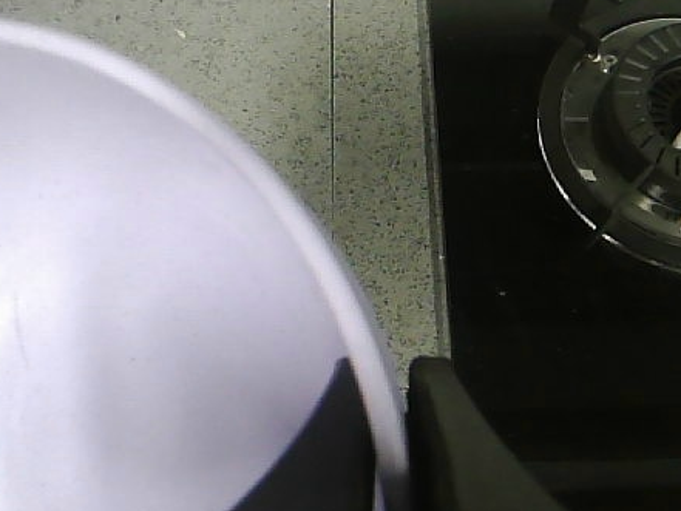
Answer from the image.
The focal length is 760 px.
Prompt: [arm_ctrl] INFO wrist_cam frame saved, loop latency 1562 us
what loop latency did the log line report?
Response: The log reported a loop latency of 1562 us.

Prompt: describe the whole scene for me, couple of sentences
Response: A large pale round object that looks like a bowl fills the left side, with dark gripper fingers on either side of its rim at the bottom. Behind it is a grey speckled countertop with a thin seam running through it. On the right is a black glossy cooktop with a round metal gas burner.

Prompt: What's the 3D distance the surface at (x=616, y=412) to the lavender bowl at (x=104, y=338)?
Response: around 28.2 cm

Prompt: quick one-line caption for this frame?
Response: A wrist-camera view of dark gripper fingers at the rim of a pale, white-lavender bowl-like object, with a speckled countertop and a black gas stove beside it.

